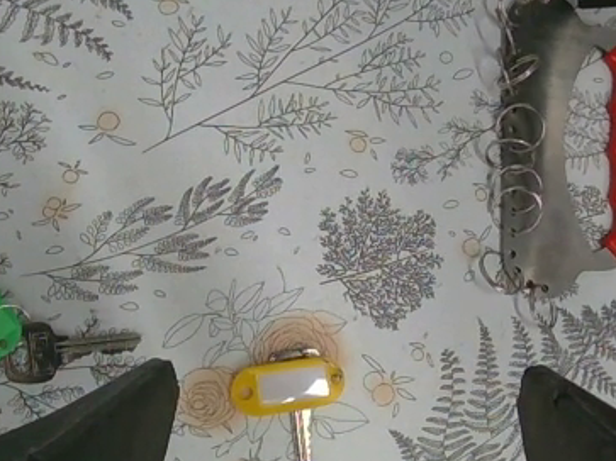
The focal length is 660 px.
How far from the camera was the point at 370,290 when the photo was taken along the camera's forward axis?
29.8cm

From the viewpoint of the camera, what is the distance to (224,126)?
293 millimetres

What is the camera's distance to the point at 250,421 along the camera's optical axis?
281 mm

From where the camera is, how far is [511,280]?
31.3cm

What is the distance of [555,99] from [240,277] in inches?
7.08

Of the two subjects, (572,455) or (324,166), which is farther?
(324,166)

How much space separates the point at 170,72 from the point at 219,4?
0.123 ft

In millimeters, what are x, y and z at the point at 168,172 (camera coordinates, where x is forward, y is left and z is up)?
(286, 58, 24)

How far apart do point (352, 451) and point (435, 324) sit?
0.229ft

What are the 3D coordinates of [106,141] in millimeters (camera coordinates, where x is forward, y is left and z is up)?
(282, 83, 36)

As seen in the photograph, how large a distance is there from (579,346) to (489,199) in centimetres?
8.7

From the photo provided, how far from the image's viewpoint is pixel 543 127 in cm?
32.5

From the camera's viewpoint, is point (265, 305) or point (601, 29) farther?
point (601, 29)

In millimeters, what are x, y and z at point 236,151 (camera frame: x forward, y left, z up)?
(293, 30, 33)

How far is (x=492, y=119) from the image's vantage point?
320 millimetres

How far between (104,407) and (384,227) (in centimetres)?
20.4

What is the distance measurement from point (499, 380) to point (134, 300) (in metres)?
0.17

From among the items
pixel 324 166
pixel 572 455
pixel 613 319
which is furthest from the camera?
pixel 613 319

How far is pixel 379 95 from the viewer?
0.31 metres

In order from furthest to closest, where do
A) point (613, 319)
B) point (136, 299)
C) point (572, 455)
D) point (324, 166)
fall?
point (613, 319) > point (324, 166) > point (136, 299) > point (572, 455)

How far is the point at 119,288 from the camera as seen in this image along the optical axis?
10.89 inches

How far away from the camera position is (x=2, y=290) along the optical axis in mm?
268

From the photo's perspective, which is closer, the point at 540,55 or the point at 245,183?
the point at 245,183
